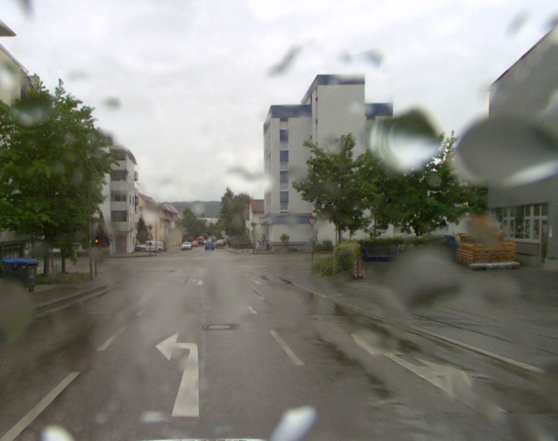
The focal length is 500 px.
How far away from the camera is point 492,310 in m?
12.4

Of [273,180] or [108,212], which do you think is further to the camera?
[273,180]

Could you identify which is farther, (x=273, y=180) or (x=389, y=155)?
(x=273, y=180)

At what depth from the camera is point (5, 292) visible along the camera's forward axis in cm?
1713

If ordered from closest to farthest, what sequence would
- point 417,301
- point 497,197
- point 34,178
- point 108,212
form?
point 417,301 → point 34,178 → point 497,197 → point 108,212

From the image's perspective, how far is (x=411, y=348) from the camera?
322 inches

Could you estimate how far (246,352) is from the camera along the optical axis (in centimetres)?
732

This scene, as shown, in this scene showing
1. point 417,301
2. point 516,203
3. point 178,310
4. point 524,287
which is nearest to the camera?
point 178,310

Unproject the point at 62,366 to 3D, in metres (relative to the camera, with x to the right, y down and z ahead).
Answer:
(-2.93, 1.93, 6.17)

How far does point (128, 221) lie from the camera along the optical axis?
214 feet

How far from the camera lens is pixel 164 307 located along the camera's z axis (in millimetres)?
13063

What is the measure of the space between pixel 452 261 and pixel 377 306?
687 inches

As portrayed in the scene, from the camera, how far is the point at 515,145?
1222 inches

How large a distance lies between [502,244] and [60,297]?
22.5 meters

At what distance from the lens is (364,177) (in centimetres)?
3317

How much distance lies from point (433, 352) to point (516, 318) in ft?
12.8

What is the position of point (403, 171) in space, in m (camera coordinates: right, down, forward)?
(10.04, -3.96, 44.62)

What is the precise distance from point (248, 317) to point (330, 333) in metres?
2.53

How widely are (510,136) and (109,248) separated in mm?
48995

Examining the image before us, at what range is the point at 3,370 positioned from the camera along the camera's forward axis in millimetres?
5998

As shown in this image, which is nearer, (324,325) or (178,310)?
(324,325)

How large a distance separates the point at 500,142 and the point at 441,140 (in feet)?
18.5

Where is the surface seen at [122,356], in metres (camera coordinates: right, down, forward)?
(-2.32, 1.96, 6.85)
